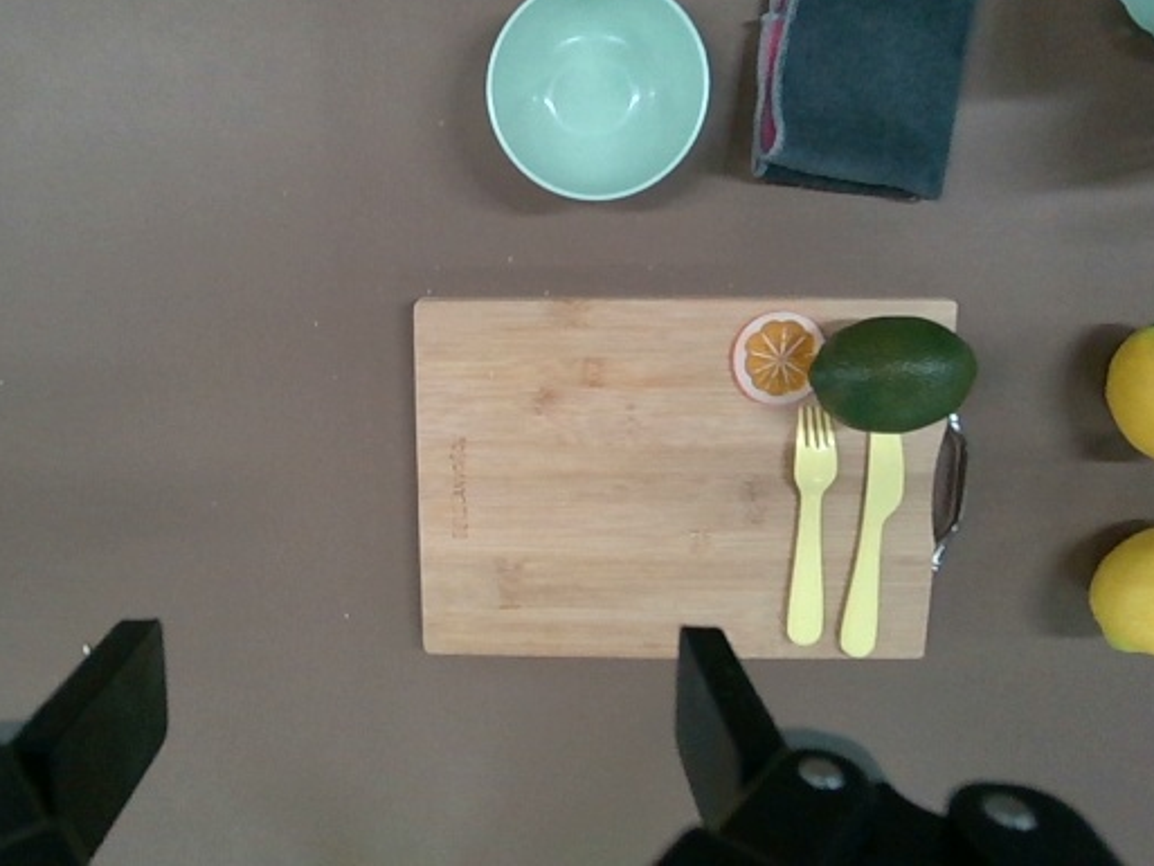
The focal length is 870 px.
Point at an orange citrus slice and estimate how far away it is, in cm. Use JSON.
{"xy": [774, 349], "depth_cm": 52.6}
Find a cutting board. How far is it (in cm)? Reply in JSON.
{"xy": [608, 495], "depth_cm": 55.4}
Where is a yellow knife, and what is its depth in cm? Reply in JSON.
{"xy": [882, 450], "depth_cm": 53.6}
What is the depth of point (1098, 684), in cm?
57.3
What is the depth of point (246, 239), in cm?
55.1
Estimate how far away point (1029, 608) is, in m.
0.567
